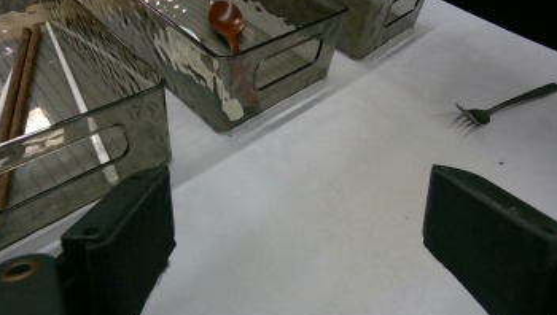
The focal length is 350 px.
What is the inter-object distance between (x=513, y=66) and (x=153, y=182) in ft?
1.66

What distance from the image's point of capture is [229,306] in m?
0.21

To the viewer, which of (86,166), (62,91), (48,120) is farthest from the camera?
(62,91)

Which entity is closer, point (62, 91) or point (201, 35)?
point (62, 91)

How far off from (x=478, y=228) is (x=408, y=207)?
203 mm

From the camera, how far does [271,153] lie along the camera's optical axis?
29.3cm

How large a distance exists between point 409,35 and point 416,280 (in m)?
0.34

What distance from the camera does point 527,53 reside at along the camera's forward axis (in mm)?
475

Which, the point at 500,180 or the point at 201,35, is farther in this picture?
the point at 201,35

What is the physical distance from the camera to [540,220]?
0.228 feet

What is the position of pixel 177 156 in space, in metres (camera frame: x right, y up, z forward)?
(-0.081, 0.001, 0.277)

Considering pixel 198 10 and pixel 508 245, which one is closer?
pixel 508 245

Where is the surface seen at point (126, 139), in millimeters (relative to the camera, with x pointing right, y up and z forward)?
(-99, 12, 222)

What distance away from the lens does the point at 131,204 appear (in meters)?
0.07

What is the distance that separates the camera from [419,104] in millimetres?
366

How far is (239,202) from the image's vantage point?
0.841ft

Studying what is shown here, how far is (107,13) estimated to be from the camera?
1.138 feet

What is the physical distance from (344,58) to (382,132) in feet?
0.40

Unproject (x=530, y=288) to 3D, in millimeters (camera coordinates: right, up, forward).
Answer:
(49, -26, 68)

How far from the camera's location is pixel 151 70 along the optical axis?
0.741 feet

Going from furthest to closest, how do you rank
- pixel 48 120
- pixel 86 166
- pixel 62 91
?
pixel 62 91
pixel 48 120
pixel 86 166

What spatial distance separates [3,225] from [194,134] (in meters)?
0.15

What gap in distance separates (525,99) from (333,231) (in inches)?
12.09
